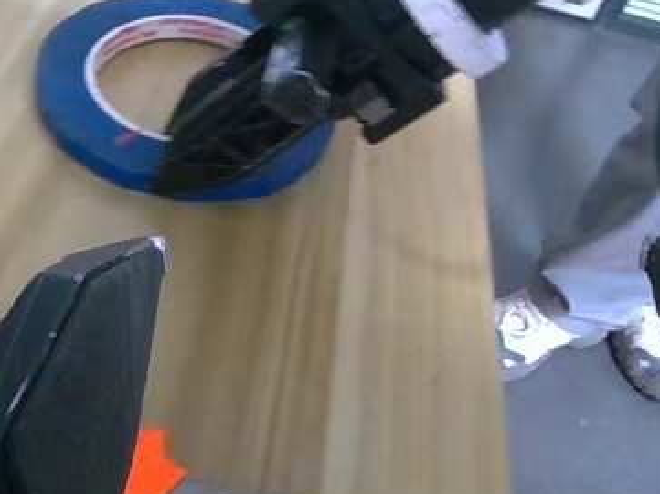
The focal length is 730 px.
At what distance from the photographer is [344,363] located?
0.226 metres

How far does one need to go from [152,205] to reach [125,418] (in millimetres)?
167

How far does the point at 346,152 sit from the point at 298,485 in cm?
14.0

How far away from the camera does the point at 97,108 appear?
259 mm

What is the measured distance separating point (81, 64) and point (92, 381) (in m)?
0.224

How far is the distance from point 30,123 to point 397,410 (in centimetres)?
16.4

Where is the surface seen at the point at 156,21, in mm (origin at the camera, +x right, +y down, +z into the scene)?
(-74, -97, 305)

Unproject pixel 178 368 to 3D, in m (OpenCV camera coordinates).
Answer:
(-0.044, 0.035, 0.212)

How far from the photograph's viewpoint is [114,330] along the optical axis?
85 mm

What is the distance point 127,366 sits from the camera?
0.090 metres

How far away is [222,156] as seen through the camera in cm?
23.8

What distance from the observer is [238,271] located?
0.785ft

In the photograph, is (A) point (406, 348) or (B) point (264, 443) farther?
(A) point (406, 348)

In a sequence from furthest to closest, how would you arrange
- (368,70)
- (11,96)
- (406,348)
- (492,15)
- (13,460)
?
1. (11,96)
2. (406,348)
3. (368,70)
4. (492,15)
5. (13,460)

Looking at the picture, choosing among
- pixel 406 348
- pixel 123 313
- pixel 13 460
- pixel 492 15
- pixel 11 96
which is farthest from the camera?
pixel 11 96

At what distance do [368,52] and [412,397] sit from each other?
4.12 inches

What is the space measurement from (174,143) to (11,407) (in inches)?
7.34

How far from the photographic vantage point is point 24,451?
64mm

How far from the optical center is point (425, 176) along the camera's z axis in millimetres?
294

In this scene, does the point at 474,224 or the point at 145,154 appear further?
the point at 474,224

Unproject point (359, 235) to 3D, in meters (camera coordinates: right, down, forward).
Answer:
(0.011, -0.005, 0.263)

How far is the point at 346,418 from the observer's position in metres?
0.214

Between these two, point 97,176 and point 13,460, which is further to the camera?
point 97,176
